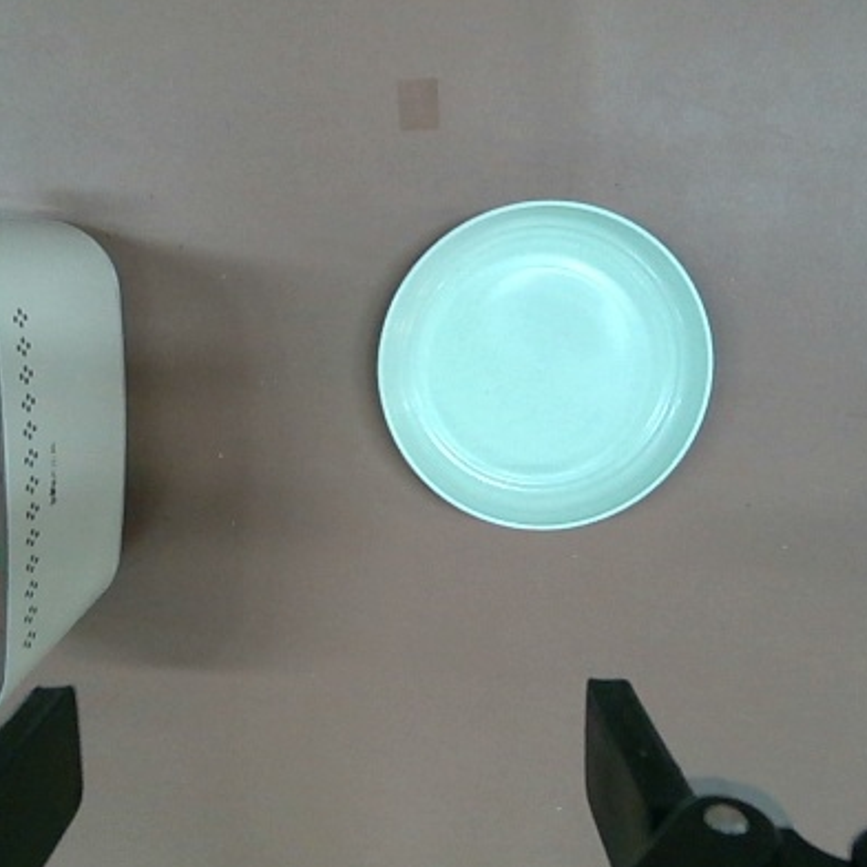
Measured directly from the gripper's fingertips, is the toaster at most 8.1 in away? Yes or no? No.
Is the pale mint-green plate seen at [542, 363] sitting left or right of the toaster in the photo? Right.
